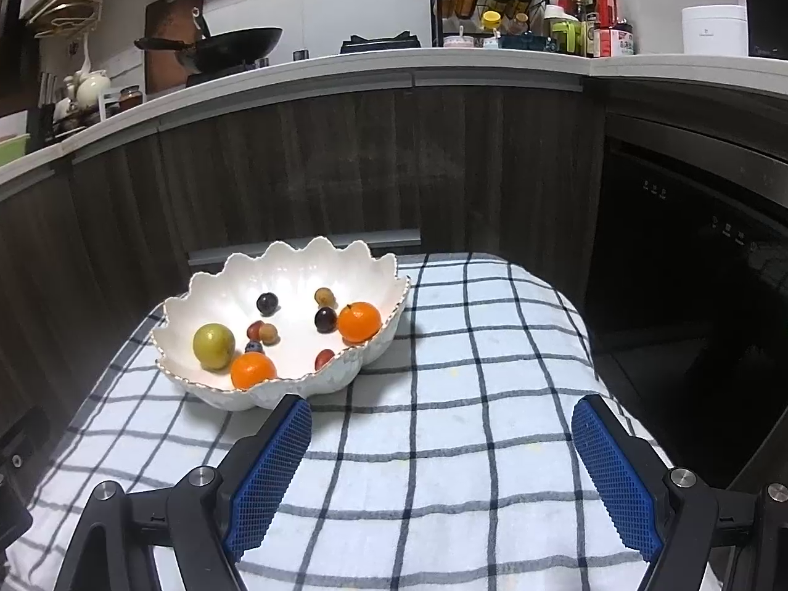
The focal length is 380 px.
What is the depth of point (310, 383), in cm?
27.9
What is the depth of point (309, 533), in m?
0.211
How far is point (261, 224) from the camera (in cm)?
77.3
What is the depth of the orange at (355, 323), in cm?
39.8
